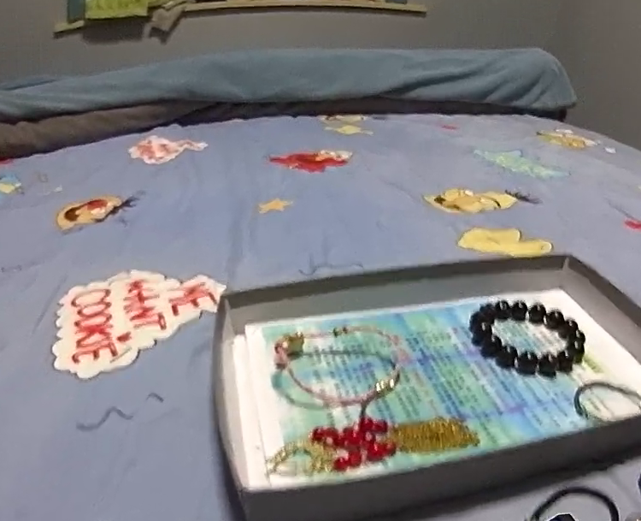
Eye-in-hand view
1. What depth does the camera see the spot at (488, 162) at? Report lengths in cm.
About 82.4 centimetres.
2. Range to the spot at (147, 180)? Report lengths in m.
Roughly 0.761 metres.
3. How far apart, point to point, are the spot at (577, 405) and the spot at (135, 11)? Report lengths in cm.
It's about 217.9 centimetres.
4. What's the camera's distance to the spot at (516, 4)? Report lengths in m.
Close to 2.302 metres.
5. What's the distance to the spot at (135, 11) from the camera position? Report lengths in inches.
About 75.2 inches.
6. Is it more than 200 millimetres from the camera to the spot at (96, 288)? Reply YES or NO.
YES
